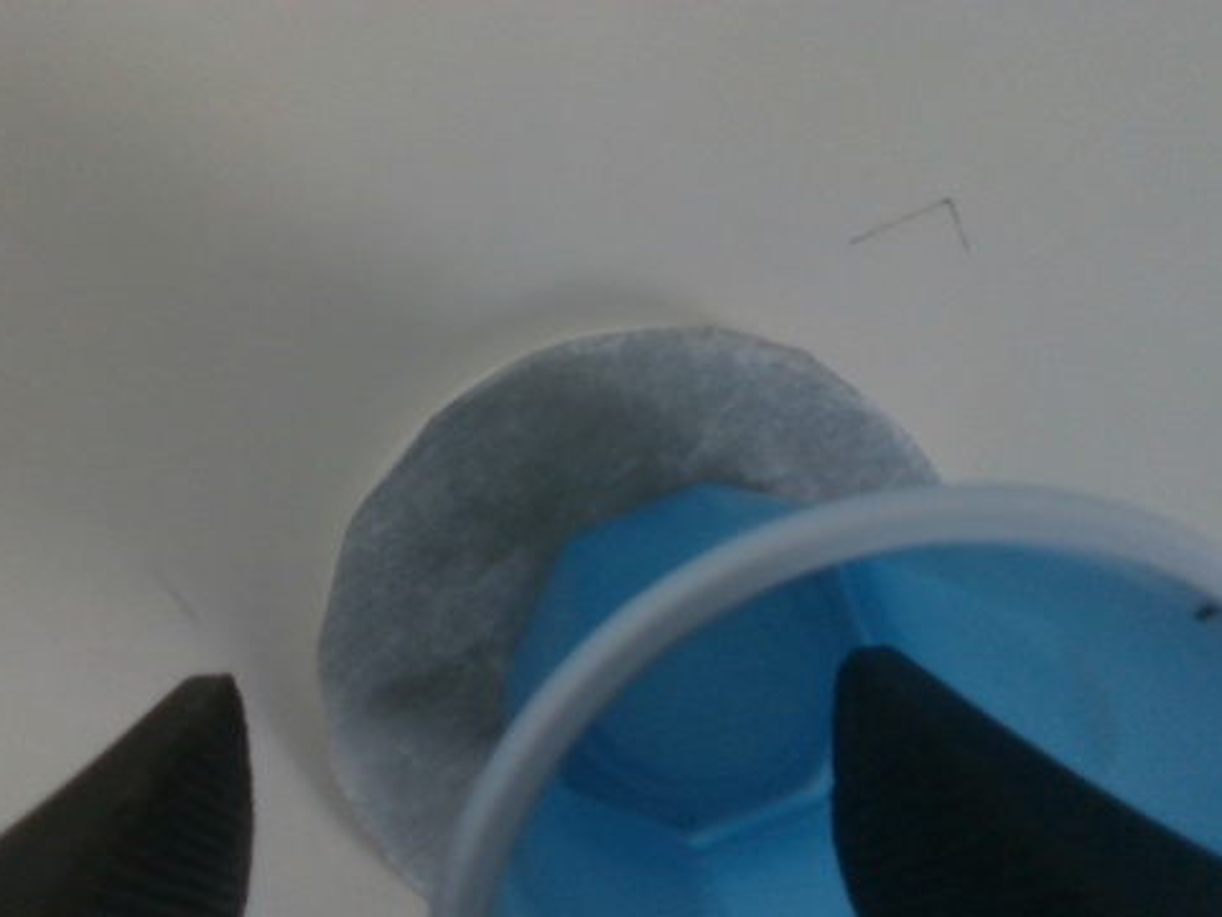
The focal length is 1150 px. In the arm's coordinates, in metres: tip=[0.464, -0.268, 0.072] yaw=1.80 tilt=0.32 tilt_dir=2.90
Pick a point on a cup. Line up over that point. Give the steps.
Cup: at (721, 668)
Going straight down, the gripper lands at: (511, 679)
Offset right in the image ~ 0.029 m
Offset up in the image ~ -0.001 m
Image right, in the arm's axes = (cos(yaw), sin(yaw)) = (cos(1.80), sin(1.80)) = (-0.227, 0.974)
Image up, in the arm's axes = (-sin(yaw), cos(yaw)) = (-0.974, -0.227)
Move = offset right * image right + offset up * image up = 0.029 * (-0.227, 0.974) + (-0.001) * (-0.974, -0.227) = (-0.006, 0.028) m
Goal = tip + move = (0.464, -0.268) + (-0.006, 0.028) = (0.458, -0.240) m
Length of the move = sqrt((-0.006)**2 + 0.028**2) = 0.029 m
Lined up to begin with (within 0.02 m)? 0.029 >= 0.02, so no
